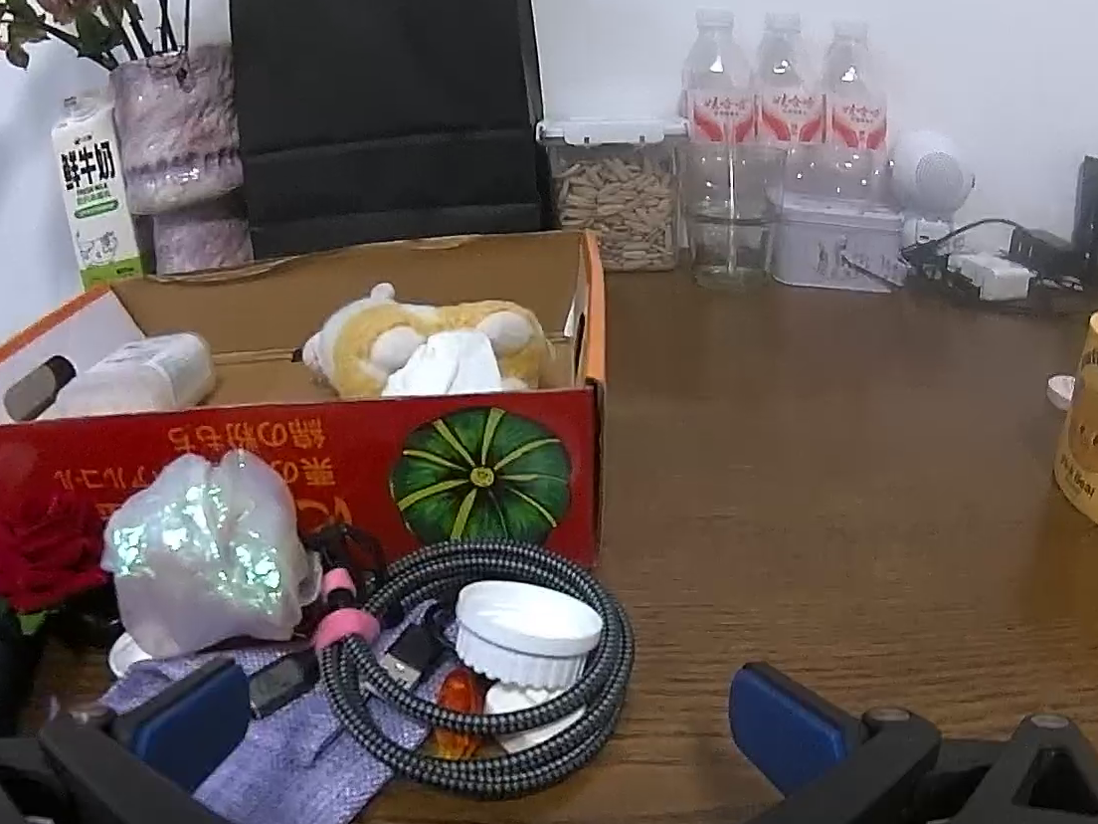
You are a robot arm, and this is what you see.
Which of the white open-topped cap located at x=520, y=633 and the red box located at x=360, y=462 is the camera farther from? the red box
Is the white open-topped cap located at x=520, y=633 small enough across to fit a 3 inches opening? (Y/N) Y
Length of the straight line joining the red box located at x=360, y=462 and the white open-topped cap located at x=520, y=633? 0.08 meters
